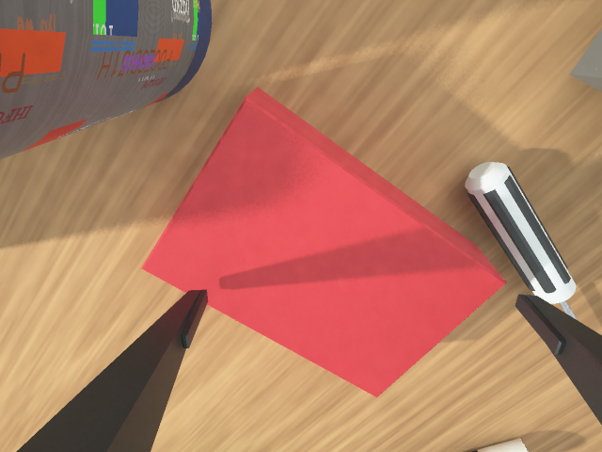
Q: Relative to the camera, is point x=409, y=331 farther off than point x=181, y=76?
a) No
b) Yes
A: b
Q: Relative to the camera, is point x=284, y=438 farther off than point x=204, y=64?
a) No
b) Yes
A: b
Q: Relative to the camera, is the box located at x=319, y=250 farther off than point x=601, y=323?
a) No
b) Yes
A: a
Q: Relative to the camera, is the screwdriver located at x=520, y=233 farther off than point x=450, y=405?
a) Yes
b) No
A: b
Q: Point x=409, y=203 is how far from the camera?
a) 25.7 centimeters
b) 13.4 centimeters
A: b
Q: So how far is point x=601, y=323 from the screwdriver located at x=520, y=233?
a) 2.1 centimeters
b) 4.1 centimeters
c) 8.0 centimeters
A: c
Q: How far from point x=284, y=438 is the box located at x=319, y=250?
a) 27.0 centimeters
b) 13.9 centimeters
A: b
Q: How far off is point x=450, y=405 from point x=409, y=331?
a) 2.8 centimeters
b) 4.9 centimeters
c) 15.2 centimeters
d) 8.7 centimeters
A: d
